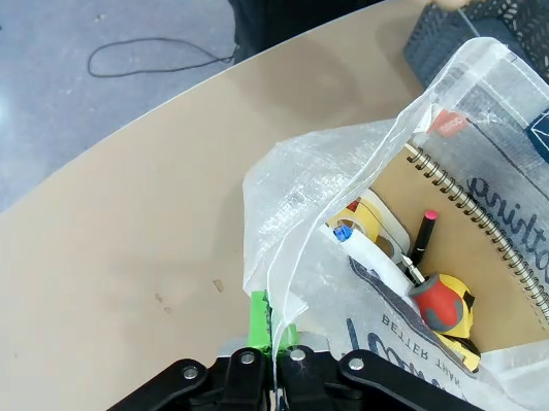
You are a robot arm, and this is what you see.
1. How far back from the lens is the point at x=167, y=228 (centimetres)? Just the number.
35.6
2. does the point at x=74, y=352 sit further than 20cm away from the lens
Yes
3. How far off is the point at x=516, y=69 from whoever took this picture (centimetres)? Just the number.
15.0
